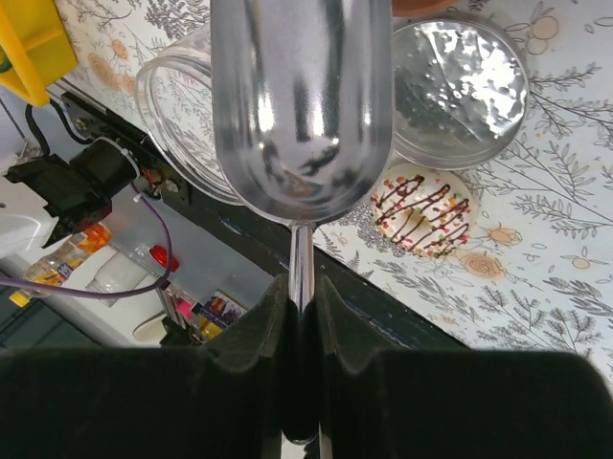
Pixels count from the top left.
(1) Please report the distance between the lens and point (54, 187). Roughly is fine. Answer in a sentence.
Solution: Relative to the camera, point (54, 187) sits at a depth of 0.39 m.
(2) Compared with point (34, 209), is point (581, 109) closer to the camera? Write 1 for yes and 0 for no.
Solution: 1
(3) Point (70, 268) — depth? Roughly is fine. Answer in a sentence.
Solution: Point (70, 268) lies at roughly 0.78 m from the camera.
(4) What is the distance between the camera and point (377, 206)? Roughly is fine. Answer in a sentence.
Solution: The z-distance from the camera to point (377, 206) is 0.26 m.
(5) If you measured straight from point (377, 206) to point (331, 83) with a ruler, what would you get? Roughly is fine. Answer in a sentence.
Solution: Point (331, 83) lies at a distance from point (377, 206) of about 0.16 m.
